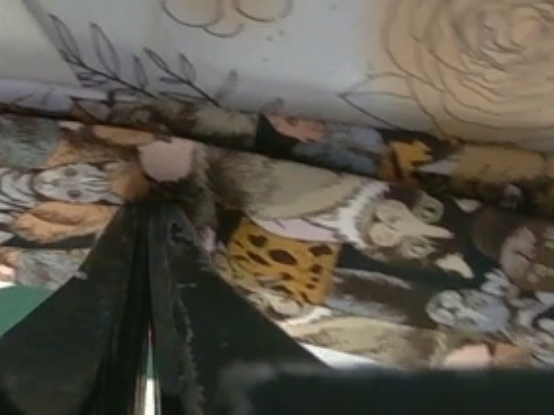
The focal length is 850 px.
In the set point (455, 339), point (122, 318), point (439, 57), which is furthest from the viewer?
point (455, 339)

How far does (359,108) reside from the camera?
136 millimetres

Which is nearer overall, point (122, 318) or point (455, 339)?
point (122, 318)

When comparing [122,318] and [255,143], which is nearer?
[122,318]

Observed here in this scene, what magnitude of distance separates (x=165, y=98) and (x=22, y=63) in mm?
24

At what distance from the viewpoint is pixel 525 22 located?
0.12 m

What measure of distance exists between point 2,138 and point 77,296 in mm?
44

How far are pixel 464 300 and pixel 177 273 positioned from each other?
5.7 cm

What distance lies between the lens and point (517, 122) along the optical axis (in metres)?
0.14

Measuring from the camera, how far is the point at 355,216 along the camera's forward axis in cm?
13.8

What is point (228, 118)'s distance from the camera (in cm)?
13.4

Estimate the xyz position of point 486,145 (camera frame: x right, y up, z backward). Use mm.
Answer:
(32, 10, -137)

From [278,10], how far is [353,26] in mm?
11

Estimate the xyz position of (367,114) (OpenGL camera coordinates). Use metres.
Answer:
(0.014, 0.015, -0.136)

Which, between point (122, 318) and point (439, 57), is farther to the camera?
point (439, 57)

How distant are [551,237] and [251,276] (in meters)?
0.05

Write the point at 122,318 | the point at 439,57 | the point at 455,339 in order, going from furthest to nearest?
the point at 455,339, the point at 439,57, the point at 122,318

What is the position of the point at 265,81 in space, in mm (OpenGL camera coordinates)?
(-2, 20, -133)

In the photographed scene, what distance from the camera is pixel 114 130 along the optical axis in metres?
0.13

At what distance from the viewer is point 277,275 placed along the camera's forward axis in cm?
14.6

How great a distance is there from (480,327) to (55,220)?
0.07 m

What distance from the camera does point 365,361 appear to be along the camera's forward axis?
0.17m

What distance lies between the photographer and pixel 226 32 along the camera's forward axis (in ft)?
0.41
